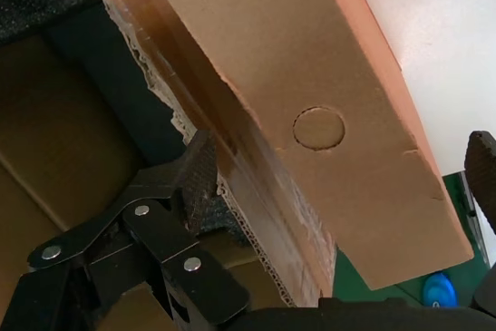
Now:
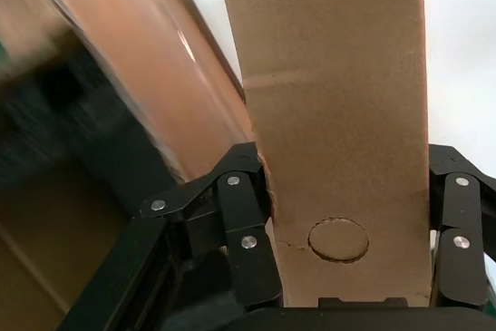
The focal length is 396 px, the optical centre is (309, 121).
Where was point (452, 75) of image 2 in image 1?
out of view
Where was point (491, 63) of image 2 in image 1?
out of view
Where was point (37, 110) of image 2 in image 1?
out of view
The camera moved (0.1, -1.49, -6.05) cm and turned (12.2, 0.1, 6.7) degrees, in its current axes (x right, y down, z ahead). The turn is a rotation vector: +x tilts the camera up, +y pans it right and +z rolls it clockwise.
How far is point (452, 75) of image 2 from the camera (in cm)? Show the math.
In image 1: out of view, so can't triangulate
Depth ≈ 43.8 cm
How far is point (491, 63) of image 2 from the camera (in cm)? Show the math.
In image 1: out of view, so can't triangulate
Depth ≈ 43.5 cm
